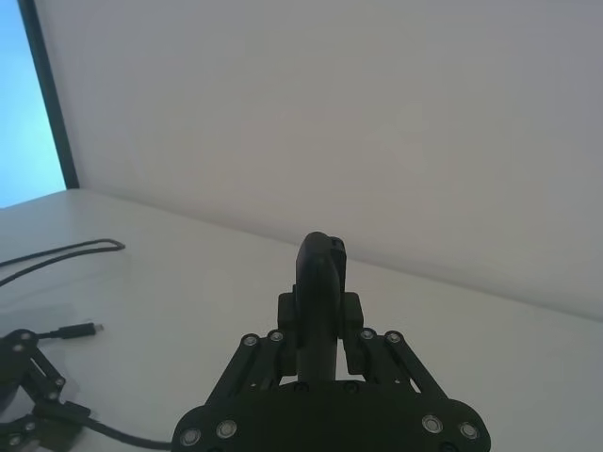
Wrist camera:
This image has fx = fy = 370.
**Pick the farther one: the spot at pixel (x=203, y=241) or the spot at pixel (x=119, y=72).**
spot at pixel (x=119, y=72)

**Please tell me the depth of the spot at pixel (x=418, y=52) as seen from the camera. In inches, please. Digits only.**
13.0

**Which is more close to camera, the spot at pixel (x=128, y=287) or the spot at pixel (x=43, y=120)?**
spot at pixel (x=128, y=287)

